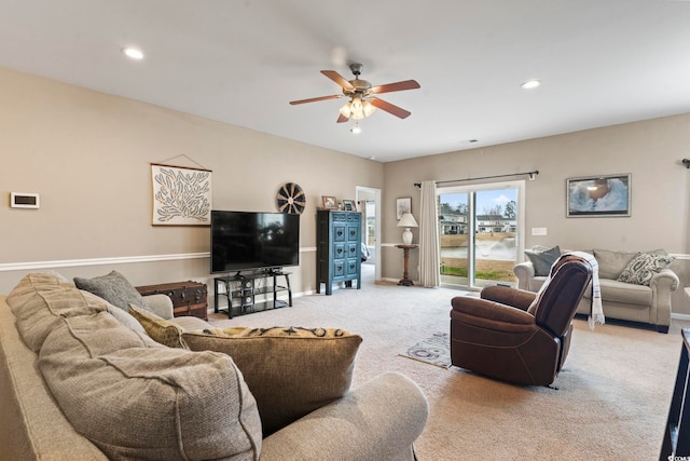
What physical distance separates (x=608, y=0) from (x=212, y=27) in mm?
2635

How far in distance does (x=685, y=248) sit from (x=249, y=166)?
586cm

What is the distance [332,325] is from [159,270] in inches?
86.2

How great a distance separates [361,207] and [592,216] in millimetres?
5919

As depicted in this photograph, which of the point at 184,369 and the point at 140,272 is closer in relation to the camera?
the point at 184,369

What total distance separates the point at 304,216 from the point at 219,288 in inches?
72.2

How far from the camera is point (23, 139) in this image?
305 cm

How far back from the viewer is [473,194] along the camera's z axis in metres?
6.01

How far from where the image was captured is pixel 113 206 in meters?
3.58

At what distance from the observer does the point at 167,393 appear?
560mm

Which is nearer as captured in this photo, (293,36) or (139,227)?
(293,36)

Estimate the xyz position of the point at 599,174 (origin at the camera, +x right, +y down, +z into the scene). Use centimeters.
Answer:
(366, -80, 468)

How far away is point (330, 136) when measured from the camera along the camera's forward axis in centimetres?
514

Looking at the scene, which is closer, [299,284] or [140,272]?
[140,272]

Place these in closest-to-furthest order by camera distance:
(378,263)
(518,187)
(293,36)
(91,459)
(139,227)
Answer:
(91,459), (293,36), (139,227), (518,187), (378,263)

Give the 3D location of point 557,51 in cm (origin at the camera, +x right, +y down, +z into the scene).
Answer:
(173, -145, 265)

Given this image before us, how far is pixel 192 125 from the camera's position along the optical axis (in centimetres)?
416

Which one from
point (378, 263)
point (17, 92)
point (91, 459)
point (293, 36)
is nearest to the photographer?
point (91, 459)

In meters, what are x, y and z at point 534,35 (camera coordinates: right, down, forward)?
(1.41, -1.46, 2.43)

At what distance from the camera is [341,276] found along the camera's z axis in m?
5.76

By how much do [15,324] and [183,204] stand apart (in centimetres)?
309

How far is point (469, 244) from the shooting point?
6078 mm

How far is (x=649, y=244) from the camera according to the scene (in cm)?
434
